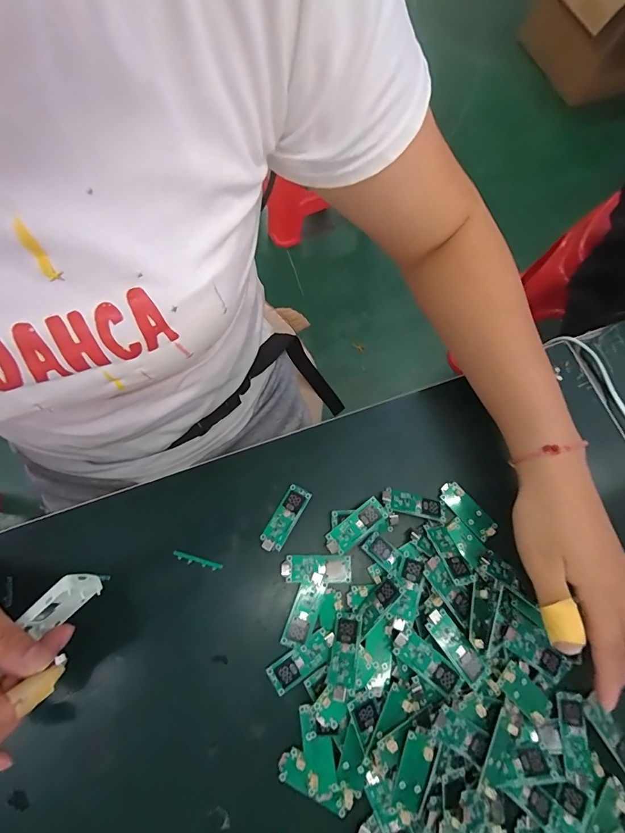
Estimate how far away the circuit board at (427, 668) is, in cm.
26.3
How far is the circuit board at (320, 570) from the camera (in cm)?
29.0
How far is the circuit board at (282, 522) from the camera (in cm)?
30.2
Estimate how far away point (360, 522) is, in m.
0.29
